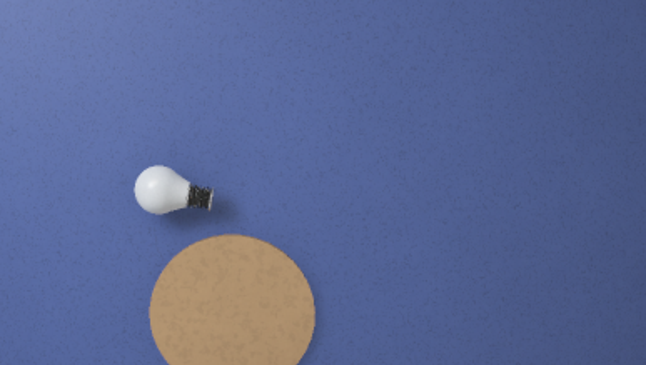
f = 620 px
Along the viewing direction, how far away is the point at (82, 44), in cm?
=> 29.0 cm
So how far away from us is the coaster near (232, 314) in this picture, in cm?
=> 30.7 cm
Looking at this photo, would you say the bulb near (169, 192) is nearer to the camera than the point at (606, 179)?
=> Yes
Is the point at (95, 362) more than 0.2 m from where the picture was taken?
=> Yes
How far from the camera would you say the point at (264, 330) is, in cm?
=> 31.0 cm
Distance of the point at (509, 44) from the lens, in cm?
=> 31.4 cm
